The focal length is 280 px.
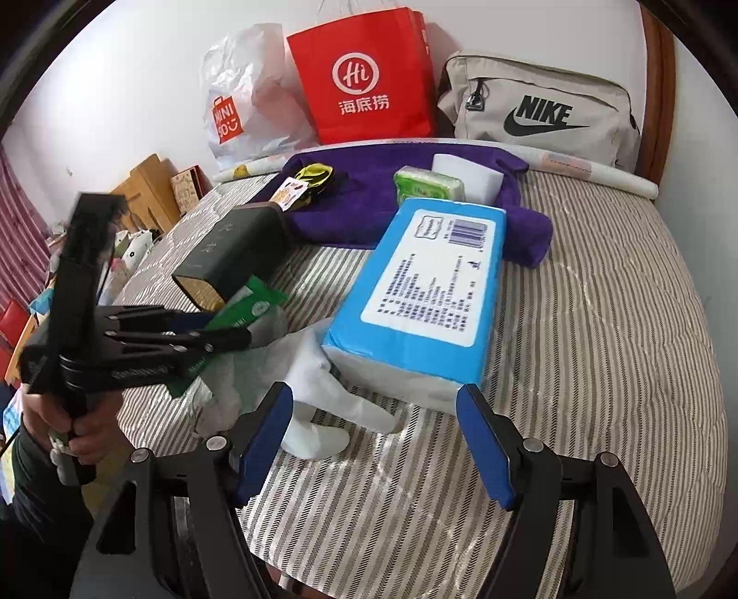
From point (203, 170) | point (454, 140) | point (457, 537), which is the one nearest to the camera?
point (457, 537)

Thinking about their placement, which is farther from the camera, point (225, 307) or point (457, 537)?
point (225, 307)

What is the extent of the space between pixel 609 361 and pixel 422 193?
232 mm

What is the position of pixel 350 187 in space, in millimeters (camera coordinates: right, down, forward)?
(-35, -179, 374)

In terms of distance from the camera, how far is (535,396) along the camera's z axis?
0.554ft

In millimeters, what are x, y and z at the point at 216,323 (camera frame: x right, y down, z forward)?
(-129, 8, 206)

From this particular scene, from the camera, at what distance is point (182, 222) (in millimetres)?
481

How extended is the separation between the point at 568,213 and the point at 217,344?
1.310ft

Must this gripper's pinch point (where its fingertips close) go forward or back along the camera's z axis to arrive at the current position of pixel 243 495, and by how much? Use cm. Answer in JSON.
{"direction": "back", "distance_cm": 6.8}

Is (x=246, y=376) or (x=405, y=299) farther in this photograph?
(x=246, y=376)

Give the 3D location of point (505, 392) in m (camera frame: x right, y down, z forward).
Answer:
(0.090, 0.054, 0.175)

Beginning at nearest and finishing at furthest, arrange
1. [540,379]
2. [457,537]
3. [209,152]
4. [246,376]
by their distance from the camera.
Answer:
[457,537], [540,379], [246,376], [209,152]

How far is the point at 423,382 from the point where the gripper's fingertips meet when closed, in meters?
0.028

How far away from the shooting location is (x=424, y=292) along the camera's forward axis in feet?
0.535

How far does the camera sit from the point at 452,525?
0.131 m

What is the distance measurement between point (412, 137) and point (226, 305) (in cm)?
43.0

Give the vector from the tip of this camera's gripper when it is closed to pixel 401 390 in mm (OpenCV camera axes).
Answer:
(15, 10, 37)

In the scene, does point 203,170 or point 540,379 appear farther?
point 203,170

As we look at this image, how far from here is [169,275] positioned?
361 mm

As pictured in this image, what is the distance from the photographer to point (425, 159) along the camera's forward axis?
0.371m

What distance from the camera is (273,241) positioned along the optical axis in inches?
10.96

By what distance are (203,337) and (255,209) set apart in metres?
0.170

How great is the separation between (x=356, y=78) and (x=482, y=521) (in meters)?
0.596

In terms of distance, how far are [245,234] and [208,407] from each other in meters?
0.165

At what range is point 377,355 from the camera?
14.5 centimetres

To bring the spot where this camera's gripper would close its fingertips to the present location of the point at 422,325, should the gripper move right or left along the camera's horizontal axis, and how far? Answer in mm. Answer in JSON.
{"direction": "right", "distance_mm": 24}

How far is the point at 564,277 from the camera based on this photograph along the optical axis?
0.736ft
